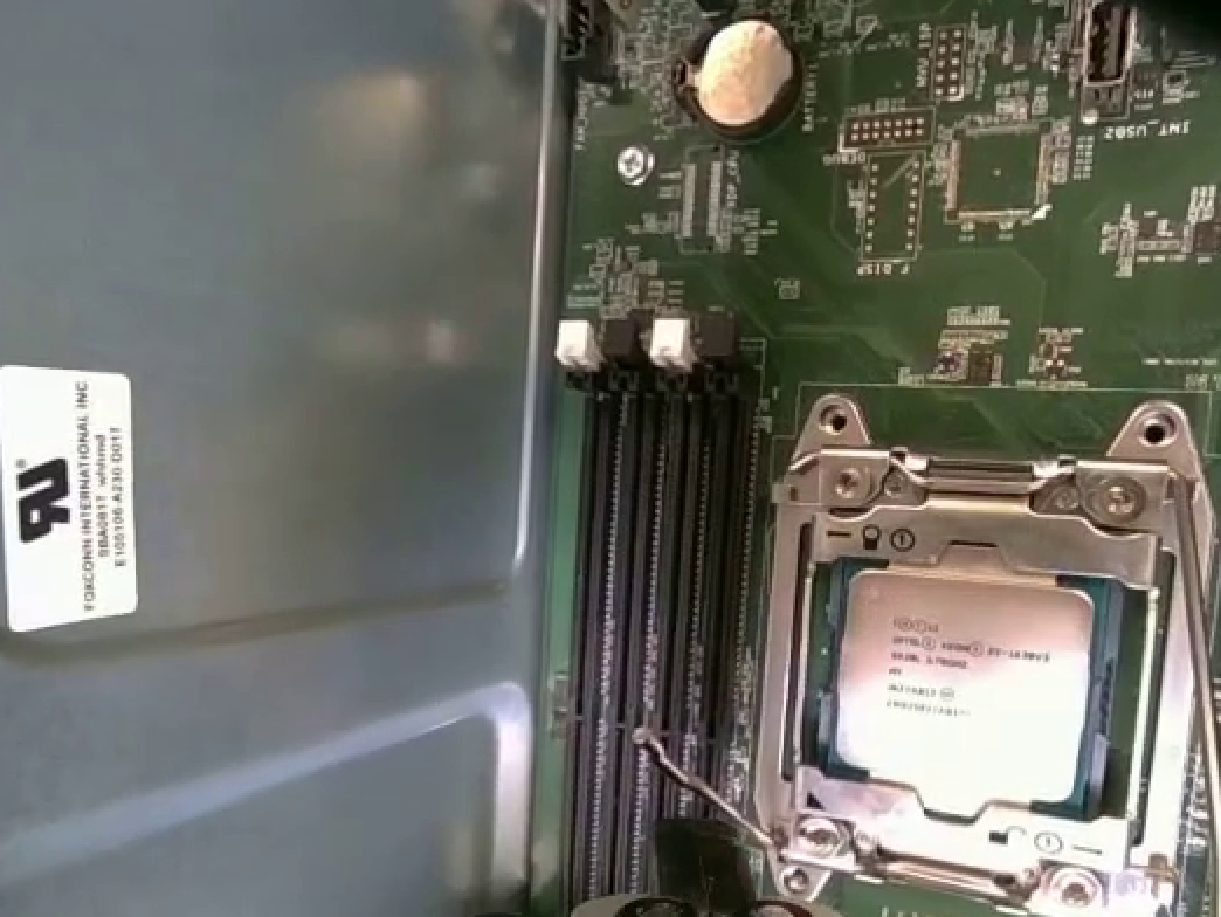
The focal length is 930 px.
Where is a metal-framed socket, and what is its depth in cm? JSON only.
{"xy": [992, 499], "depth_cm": 16.4}
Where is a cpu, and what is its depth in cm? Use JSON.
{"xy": [974, 693], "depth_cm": 16.5}
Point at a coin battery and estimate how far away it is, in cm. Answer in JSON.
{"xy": [742, 73], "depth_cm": 17.7}
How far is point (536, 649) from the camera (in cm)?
20.8
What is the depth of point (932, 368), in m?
0.17
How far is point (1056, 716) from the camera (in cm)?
16.1
